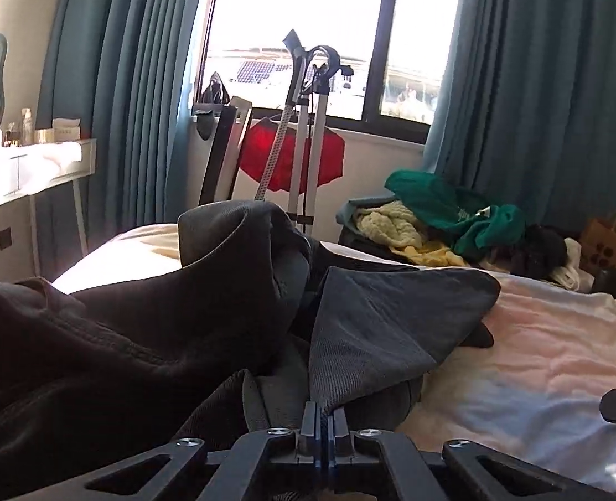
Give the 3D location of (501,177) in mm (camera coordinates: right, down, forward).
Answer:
(885, -366, 1770)

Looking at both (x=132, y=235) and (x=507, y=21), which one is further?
(x=507, y=21)

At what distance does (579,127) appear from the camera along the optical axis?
166.8 cm

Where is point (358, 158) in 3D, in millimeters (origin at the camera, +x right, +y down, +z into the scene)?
(230, -432, 1889)

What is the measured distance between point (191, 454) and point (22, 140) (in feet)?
6.087

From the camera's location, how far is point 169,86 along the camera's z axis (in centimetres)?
169.2

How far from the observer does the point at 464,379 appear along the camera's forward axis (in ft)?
1.434

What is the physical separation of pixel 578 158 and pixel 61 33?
102.38 inches

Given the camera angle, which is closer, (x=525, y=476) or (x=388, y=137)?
(x=525, y=476)

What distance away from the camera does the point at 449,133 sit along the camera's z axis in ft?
5.557

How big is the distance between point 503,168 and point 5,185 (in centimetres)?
202.2

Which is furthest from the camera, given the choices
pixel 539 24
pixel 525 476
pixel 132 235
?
pixel 539 24

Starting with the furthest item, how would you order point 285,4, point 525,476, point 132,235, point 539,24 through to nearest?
point 285,4 → point 539,24 → point 132,235 → point 525,476

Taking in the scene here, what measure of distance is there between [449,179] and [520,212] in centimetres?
41.5

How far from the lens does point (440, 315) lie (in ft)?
1.739

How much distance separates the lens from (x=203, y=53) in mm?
1868

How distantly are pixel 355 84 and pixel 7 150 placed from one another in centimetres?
153.1

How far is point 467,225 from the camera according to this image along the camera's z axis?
4.998 feet

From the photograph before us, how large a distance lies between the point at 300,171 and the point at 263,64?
861 millimetres

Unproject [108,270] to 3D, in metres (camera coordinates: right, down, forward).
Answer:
(-0.291, 0.021, 0.556)

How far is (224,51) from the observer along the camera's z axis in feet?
6.334

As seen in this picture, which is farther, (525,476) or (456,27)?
(456,27)

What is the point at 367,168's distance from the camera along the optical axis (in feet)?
6.211
